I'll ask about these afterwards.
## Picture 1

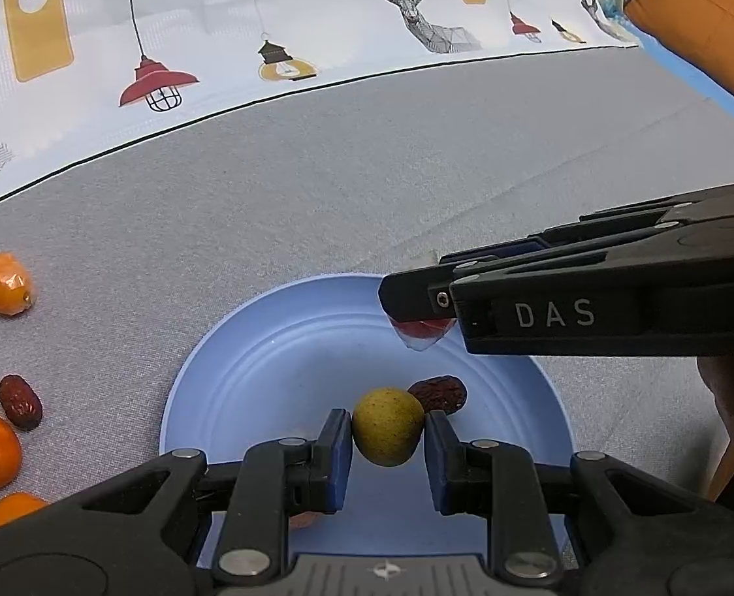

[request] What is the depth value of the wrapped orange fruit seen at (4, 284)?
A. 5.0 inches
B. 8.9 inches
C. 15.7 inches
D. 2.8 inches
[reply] B
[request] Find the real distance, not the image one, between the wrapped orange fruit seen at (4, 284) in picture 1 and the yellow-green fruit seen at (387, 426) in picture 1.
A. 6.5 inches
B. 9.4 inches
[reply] B
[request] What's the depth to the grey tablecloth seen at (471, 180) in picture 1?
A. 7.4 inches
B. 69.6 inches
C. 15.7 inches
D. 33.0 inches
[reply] C
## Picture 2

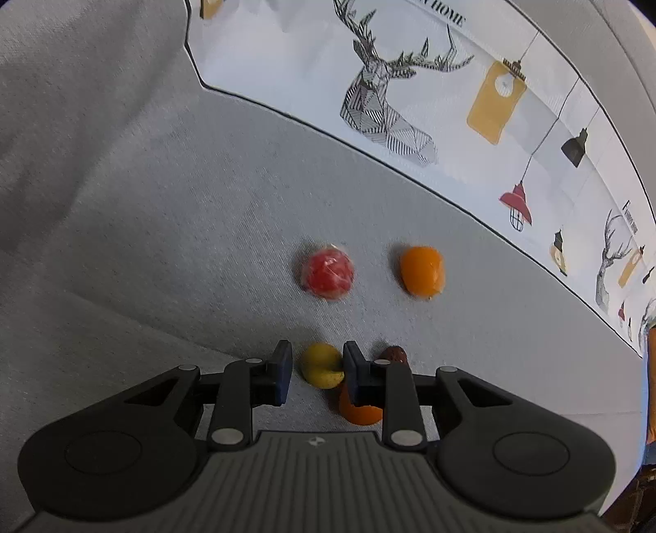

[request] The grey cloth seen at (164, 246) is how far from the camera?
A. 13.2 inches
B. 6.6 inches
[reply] B
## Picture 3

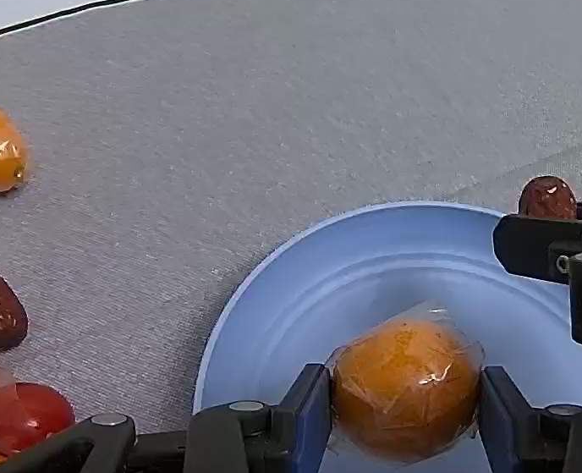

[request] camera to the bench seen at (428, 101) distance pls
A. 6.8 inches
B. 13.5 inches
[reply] B
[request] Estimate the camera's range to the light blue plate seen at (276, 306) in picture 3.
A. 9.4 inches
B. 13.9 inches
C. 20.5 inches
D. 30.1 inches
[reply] A
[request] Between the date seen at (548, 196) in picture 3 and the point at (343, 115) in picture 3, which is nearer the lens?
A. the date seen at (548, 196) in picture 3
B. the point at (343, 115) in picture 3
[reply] A
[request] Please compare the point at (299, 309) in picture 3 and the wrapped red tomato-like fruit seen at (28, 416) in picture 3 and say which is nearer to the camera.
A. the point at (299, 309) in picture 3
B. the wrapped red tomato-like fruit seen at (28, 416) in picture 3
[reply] B
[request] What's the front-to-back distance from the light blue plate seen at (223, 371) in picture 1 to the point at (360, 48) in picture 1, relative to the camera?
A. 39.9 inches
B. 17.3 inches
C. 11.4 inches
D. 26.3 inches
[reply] C
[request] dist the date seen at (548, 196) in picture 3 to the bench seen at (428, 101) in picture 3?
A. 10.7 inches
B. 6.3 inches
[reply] B
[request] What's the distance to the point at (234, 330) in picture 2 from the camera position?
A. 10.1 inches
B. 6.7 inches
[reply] B
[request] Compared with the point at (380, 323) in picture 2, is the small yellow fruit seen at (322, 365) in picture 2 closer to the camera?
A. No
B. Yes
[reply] B
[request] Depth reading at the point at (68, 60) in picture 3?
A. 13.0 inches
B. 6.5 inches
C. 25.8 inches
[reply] A
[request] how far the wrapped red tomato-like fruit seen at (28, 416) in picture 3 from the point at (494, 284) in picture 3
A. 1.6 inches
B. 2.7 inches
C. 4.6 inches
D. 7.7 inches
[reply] D
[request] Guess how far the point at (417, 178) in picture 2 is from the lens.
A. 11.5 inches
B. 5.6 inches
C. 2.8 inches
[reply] A
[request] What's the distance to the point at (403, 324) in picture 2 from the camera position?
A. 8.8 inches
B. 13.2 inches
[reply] A
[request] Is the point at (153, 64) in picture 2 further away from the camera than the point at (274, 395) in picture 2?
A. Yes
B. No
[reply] A
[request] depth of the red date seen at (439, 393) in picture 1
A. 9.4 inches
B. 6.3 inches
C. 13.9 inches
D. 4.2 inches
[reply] A
